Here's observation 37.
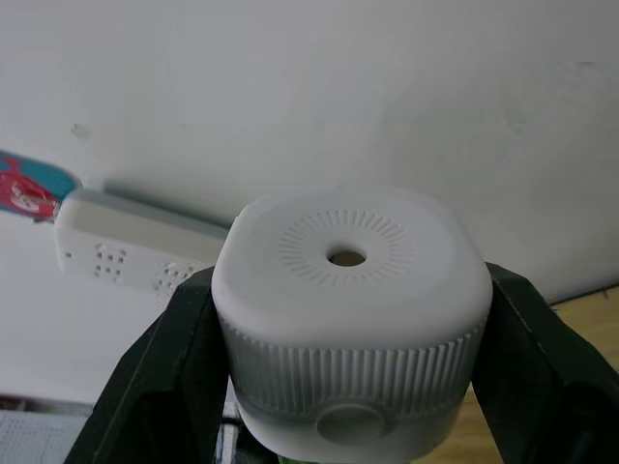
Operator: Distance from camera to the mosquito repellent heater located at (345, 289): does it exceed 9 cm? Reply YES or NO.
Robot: NO
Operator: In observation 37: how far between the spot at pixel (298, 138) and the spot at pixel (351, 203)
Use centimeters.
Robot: 10.0 cm
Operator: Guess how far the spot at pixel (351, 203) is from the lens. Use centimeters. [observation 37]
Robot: 9.6 cm
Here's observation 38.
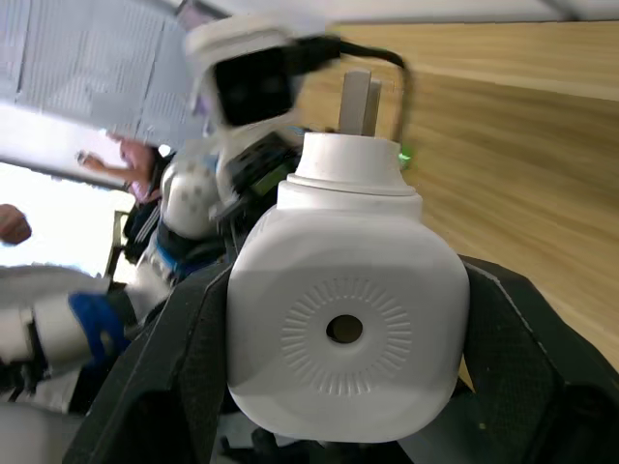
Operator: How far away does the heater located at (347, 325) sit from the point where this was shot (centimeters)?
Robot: 8.7 cm
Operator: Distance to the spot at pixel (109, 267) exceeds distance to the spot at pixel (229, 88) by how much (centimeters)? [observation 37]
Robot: 7.4 cm
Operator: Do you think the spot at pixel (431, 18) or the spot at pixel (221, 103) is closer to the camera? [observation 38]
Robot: the spot at pixel (221, 103)
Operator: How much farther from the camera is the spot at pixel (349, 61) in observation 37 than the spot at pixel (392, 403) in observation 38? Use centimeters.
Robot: 6.6 cm
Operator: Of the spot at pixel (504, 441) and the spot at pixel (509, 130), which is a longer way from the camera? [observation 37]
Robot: the spot at pixel (509, 130)
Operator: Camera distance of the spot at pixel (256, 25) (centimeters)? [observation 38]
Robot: 17.7 cm
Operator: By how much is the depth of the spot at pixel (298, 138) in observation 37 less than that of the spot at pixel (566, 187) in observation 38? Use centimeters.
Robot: 11.2 cm
